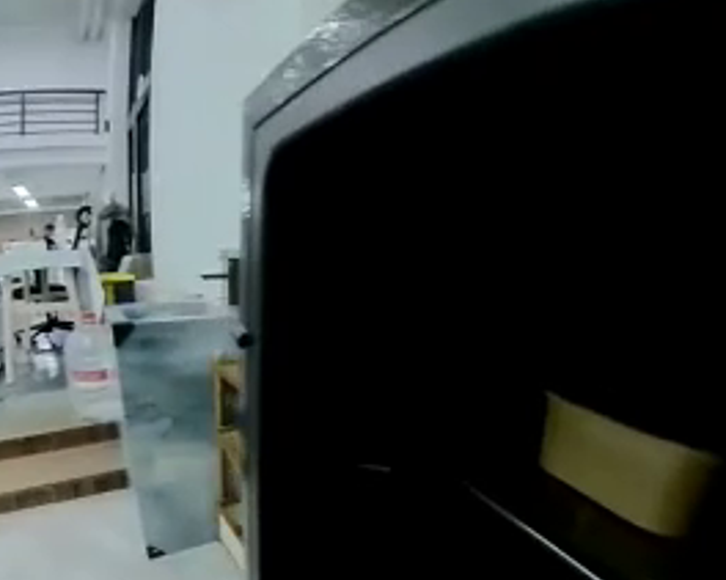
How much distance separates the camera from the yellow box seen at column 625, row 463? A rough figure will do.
About 0.2 m.

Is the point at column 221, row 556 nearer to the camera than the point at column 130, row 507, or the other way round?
The point at column 221, row 556.

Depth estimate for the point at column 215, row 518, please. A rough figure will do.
About 1.3 m.

